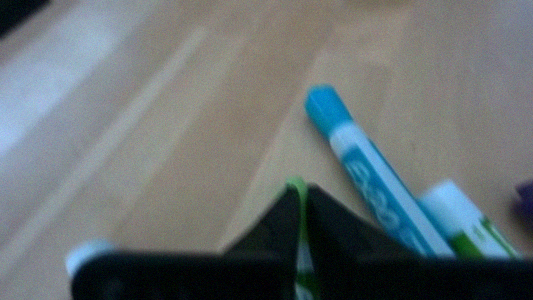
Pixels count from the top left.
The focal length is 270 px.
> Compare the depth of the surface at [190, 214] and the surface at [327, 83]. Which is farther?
The surface at [327, 83]
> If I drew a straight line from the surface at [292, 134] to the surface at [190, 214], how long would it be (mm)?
Roughly 57 millimeters
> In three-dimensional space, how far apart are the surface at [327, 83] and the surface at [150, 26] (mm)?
Roughly 118 millimeters
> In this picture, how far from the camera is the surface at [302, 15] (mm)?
Roughly 166 millimeters
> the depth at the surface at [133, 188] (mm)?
Roughly 120 millimeters
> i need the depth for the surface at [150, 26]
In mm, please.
Roughly 170 millimeters
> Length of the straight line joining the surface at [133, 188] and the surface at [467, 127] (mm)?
Roughly 153 millimeters
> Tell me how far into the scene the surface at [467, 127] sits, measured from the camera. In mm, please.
Roughly 121 millimeters
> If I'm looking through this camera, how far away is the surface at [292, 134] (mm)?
Roughly 127 millimeters
